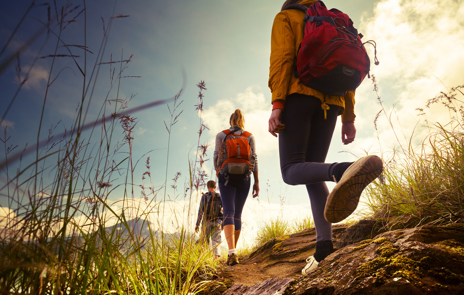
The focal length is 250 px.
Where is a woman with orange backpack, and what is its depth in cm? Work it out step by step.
Position in the image: (234, 177)
Edges: (231, 264), (237, 108)
Size in the image = √((237 - 231)² + (264 - 108)²) = 156 px
Physical size ≈ 154.5 cm
Depth = focal length · physical size / size in the image = 250 · 154.5 / 156 = 247.6 cm
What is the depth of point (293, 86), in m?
1.479
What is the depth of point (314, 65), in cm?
138.2
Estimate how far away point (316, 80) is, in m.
1.412
